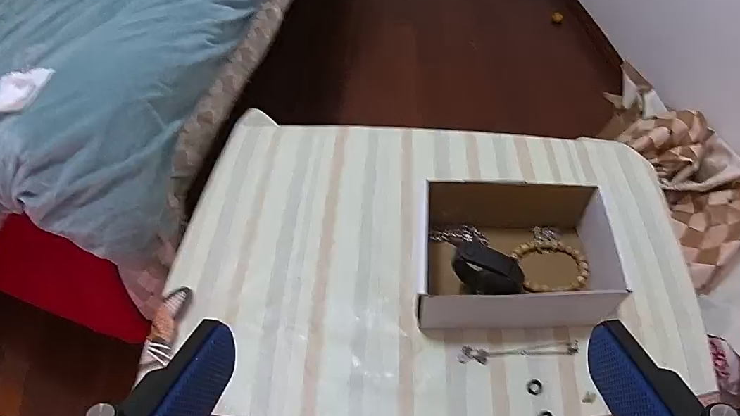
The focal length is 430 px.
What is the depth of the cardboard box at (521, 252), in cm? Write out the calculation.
Physical size ≈ 13.8 cm
Opposite edges: (521, 182), (523, 328)
Size in the image = √((523 − 521)² + (328 − 182)²) = 146 px
Depth = focal length × physical size ÷ size in the image = 430 × 13.8 ÷ 146 = 40.6 cm
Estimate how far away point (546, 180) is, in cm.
49.9
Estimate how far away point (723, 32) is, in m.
0.809
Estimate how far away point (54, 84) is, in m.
0.373
